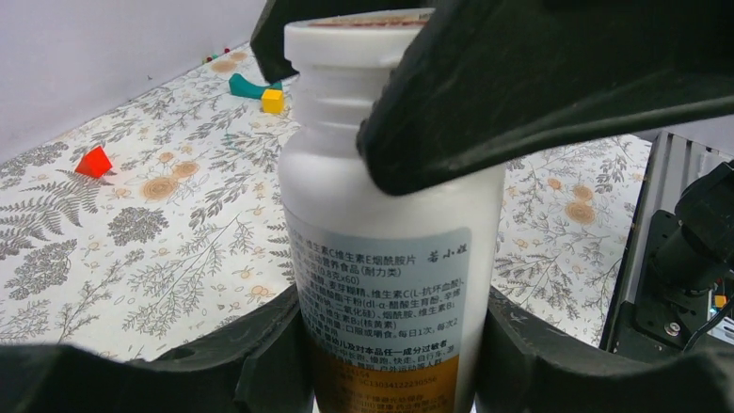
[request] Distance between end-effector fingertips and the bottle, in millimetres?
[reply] Approx. 74 millimetres
